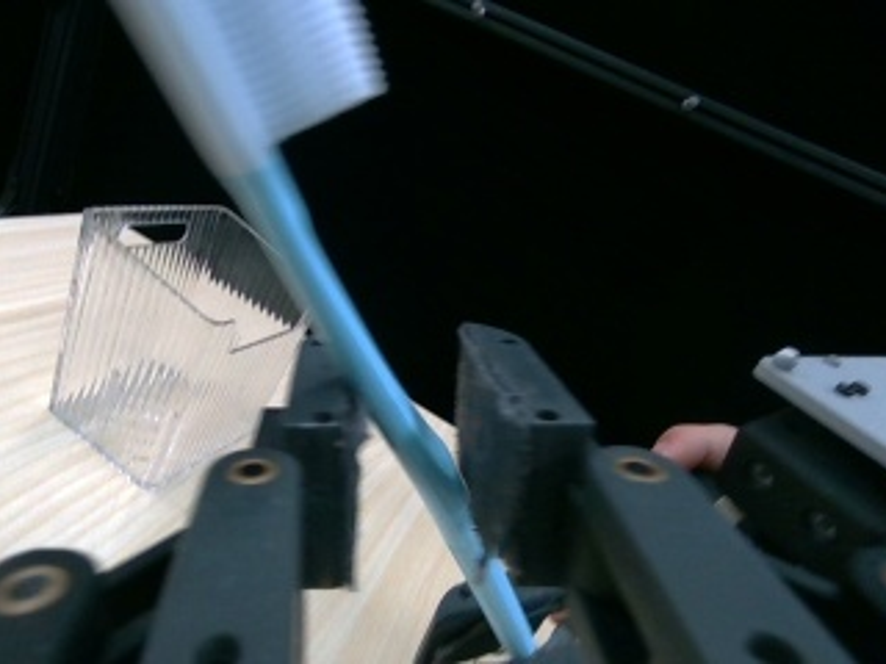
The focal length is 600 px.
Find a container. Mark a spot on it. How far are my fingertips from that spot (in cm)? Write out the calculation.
Where the fingertips would meet: at (411, 371), depth ≈ 11.4 cm
Container: at (161, 333), depth ≈ 27.3 cm
Forward = object depth - fingertip depth = 27.3 - 11.4 = 15.9 cm
Right of the fingertips ≈ -10.0 cm
Down from the fingertips ≈ -0.7 cm
Straight-line distance = sqrt(forward^2 + right^2 + down^2) = sqrt(15.9^2 + (-10.0)^2 + (-0.7)^2) = 18.8 cm
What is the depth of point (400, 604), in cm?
30.9
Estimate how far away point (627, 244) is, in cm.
86.0
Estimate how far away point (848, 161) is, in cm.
75.3
